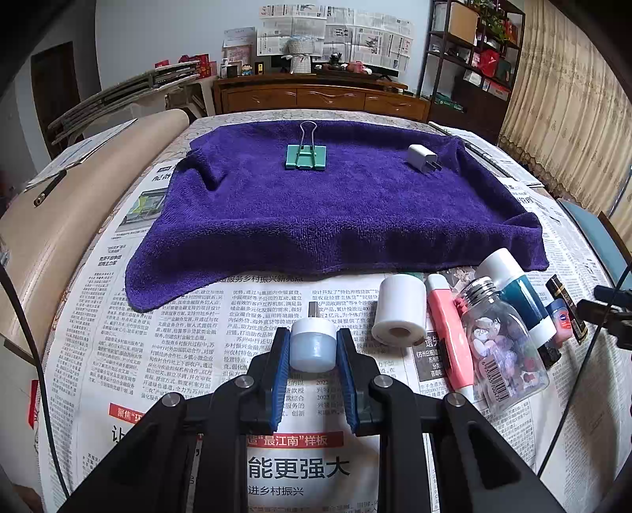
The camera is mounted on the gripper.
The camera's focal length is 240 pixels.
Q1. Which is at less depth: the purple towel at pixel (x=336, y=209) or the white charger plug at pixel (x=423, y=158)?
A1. The purple towel

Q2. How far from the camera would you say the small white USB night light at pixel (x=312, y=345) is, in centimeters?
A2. 10.4 centimeters

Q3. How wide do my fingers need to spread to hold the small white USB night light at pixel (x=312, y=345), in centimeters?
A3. 2.1 centimeters

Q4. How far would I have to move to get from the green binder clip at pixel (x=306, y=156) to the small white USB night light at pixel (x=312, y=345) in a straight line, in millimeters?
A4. 201 millimeters

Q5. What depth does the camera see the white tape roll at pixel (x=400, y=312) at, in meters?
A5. 0.113 meters

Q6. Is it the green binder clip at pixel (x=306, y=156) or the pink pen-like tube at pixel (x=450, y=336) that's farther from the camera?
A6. The green binder clip

